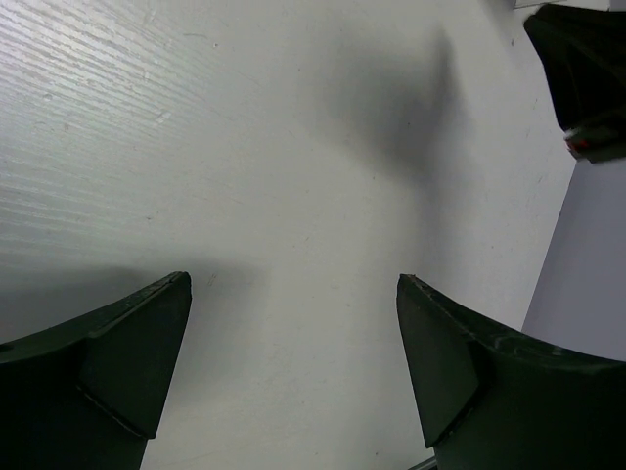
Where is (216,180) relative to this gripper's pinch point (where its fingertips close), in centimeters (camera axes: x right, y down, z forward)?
(-3.9, -4.6, 4.1)

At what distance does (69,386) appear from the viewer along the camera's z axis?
0.248ft

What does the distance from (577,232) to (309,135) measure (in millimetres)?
656

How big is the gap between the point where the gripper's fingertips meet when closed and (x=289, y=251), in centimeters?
8.7

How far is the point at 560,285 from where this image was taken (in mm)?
673

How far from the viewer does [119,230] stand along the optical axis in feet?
0.539

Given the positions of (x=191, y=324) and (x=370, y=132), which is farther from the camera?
(x=370, y=132)

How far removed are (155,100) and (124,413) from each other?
0.122m

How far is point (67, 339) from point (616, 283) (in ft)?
2.566

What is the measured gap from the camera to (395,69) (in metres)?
0.264

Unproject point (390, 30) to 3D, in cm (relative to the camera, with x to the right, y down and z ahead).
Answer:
(5.6, -13.7, 25.1)

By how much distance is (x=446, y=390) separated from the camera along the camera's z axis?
97 mm

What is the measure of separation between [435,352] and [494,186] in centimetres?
38.2

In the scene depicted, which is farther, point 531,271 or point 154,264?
point 531,271

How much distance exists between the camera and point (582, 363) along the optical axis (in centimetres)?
6.2

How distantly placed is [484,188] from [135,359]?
40.1cm

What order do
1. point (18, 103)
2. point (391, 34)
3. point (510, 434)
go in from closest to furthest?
point (510, 434) < point (18, 103) < point (391, 34)

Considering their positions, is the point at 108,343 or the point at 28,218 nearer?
the point at 108,343

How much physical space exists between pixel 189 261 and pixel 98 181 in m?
0.057

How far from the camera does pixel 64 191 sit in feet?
0.481

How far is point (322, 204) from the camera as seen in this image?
246 mm

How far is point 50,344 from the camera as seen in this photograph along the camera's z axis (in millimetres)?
78

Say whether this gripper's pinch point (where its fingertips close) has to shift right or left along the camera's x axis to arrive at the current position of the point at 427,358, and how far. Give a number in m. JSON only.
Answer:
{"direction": "right", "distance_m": 0.041}

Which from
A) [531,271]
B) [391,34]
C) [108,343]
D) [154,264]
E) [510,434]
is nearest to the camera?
[510,434]

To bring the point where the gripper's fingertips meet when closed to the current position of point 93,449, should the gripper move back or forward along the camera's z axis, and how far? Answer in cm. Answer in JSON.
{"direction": "back", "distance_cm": 6.5}

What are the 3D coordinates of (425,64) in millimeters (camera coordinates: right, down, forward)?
(90, -131, 286)

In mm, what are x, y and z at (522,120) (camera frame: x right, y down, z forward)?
(252, -137, 442)
